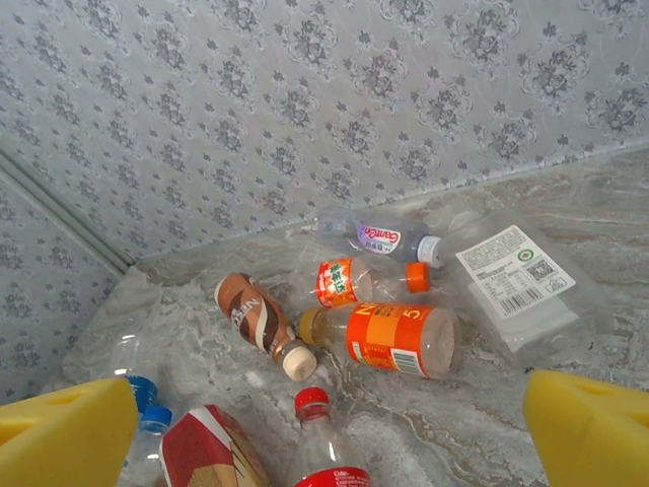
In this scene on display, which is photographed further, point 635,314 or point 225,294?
point 225,294

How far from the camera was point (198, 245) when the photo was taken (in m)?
0.77

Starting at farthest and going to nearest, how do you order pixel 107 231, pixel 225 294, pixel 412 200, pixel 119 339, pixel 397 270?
pixel 107 231, pixel 119 339, pixel 412 200, pixel 225 294, pixel 397 270

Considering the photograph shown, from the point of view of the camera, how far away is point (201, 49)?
1.578 feet

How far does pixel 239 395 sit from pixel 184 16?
43.8 cm

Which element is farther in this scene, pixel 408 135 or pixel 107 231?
pixel 107 231

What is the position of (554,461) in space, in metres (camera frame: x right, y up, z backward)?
(0.049, -0.046, -0.083)

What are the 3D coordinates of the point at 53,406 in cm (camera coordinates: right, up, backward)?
(-5.3, -3.1, -7.6)

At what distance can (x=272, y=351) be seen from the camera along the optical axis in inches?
16.24

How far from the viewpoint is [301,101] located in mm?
502

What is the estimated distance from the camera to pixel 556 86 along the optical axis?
0.42 m

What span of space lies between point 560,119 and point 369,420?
38.6cm

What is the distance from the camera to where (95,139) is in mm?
629

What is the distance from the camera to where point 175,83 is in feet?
1.72

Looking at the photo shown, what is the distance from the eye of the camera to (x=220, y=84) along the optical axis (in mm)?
510

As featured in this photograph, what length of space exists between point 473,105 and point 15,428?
0.49 metres

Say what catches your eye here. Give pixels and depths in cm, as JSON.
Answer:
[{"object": "brown-labelled bottle", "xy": [251, 317], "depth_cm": 43.5}, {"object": "orange-labelled bottle", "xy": [395, 340], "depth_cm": 32.2}, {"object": "red-capped bottle", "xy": [322, 446], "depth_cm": 30.4}]

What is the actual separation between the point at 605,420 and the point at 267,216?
2.035 ft
